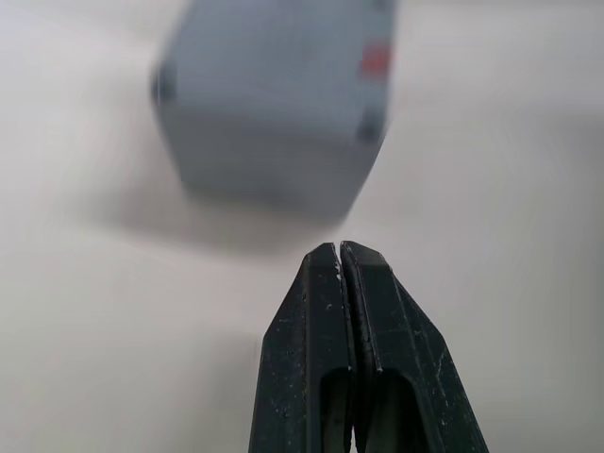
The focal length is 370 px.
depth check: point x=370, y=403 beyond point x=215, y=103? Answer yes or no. No
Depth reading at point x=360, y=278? Around 73 mm.
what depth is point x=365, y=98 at Roughly 113 mm from the viewpoint.
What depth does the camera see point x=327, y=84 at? Roughly 113 mm.
